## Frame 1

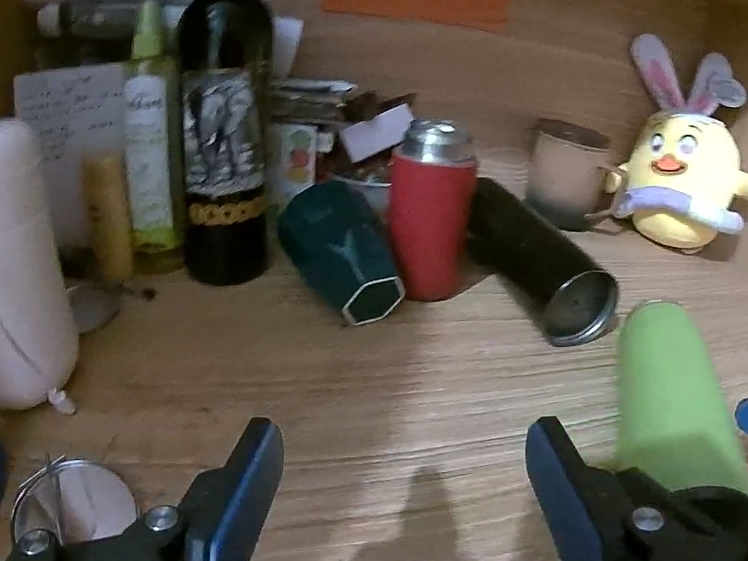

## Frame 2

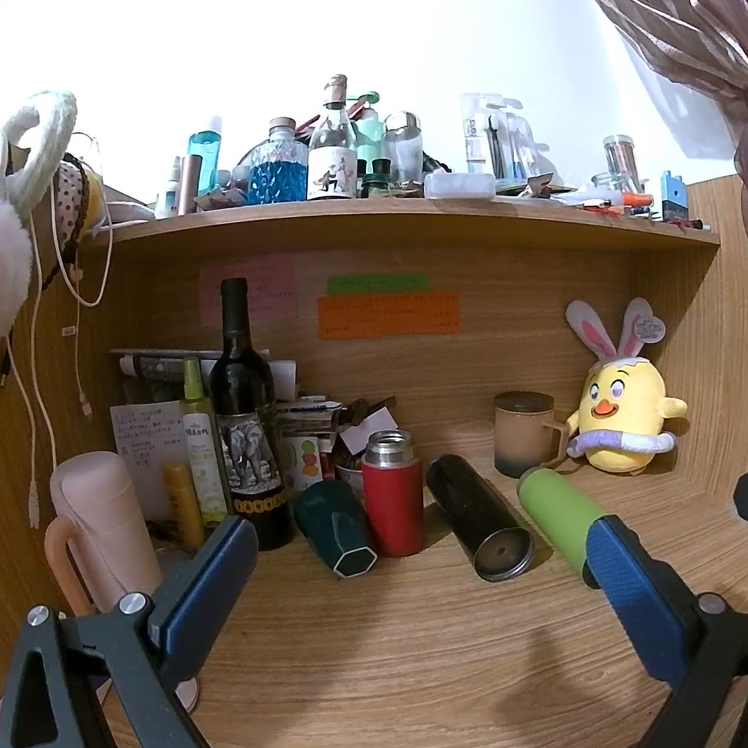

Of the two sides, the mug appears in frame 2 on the right.
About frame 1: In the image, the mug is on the right.
